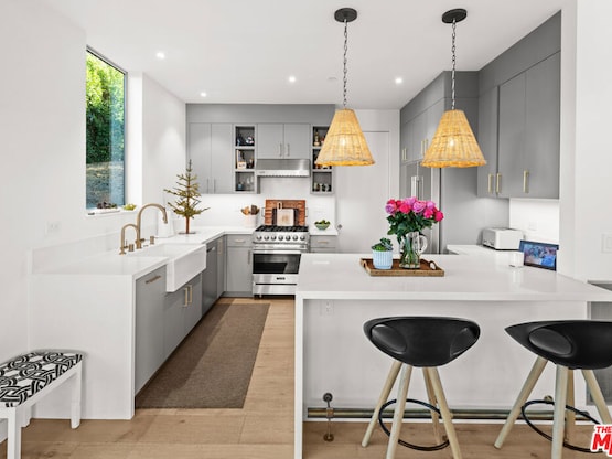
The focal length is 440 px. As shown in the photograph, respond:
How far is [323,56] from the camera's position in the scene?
153 inches

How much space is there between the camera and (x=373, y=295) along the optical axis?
217cm

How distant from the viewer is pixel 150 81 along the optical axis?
14.9ft

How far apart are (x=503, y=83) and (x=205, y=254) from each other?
308cm

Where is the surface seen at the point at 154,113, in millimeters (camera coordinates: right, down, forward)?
(-1640, -1262, 4684)

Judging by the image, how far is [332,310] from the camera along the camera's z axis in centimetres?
263

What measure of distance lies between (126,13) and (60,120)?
867mm

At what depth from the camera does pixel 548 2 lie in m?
2.83

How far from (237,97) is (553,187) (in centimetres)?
373

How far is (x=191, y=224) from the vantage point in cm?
599

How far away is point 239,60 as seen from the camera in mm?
3966

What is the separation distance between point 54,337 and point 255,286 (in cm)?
300

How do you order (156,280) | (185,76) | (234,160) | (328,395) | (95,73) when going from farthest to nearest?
(234,160) → (185,76) → (95,73) → (156,280) → (328,395)

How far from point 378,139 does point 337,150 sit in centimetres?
383

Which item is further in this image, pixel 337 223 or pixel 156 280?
pixel 337 223

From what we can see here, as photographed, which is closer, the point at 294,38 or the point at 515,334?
the point at 515,334

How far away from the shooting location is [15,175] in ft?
8.21

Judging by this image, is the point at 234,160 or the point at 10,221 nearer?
the point at 10,221

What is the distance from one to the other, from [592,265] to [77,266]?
130 inches

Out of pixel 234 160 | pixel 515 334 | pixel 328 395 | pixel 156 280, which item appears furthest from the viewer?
pixel 234 160

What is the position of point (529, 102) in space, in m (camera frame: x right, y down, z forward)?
(1.68, -0.96, 3.33)

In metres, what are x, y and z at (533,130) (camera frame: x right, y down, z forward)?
(1.68, -0.73, 3.30)

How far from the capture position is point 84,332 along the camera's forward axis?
2583mm
